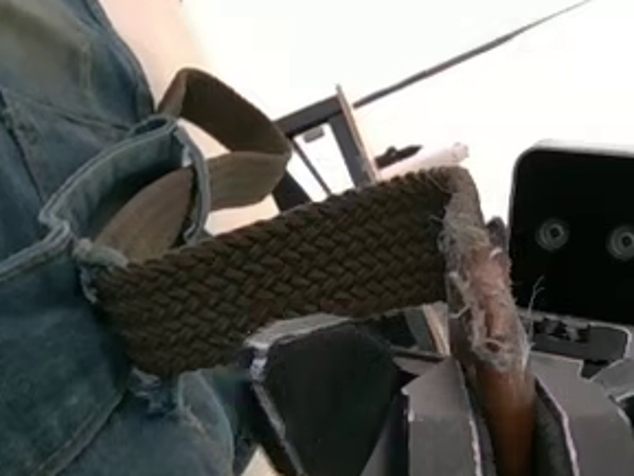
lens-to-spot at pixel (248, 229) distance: 0.22 meters
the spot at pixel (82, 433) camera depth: 0.22 meters
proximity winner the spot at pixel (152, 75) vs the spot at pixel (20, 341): The spot at pixel (20, 341)
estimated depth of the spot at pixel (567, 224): 0.21 meters
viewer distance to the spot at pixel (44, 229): 0.26 meters
